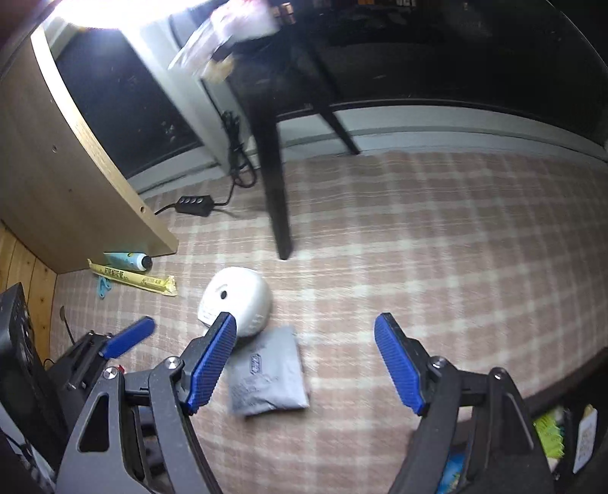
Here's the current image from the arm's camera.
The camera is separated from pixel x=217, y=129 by 239 mm.
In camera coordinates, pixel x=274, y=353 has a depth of 168 mm.
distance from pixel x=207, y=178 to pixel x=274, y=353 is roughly 236 mm
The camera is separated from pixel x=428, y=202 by 198 mm.
